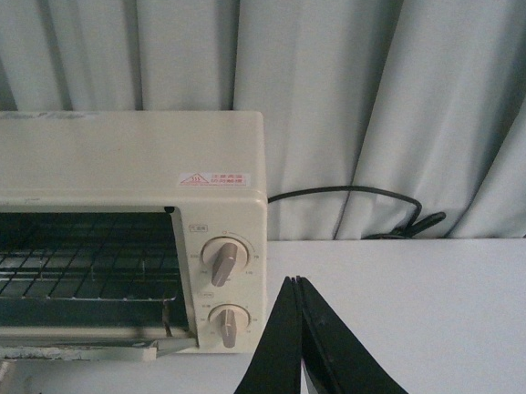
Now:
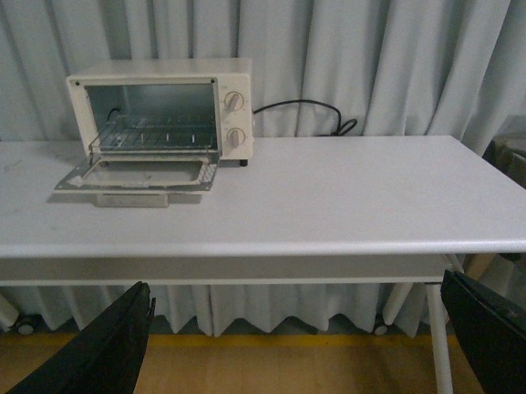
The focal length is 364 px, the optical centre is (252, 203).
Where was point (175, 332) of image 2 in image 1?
hidden
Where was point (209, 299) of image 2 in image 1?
hidden
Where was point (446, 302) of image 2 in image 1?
on the gripper
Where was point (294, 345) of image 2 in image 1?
hidden
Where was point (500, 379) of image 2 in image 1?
on the gripper
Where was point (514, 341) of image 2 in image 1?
on the gripper
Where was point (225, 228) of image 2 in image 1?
hidden
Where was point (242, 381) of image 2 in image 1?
out of view
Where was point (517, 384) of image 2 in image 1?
on the gripper
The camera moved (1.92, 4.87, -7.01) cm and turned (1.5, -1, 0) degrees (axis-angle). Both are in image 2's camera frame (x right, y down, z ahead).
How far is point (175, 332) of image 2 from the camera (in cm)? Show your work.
Match in image 1: hidden, so can't triangulate
Estimated depth ≈ 121.8 cm
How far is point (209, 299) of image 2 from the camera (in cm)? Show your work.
Match in image 1: hidden, so can't triangulate
Estimated depth ≈ 112.5 cm
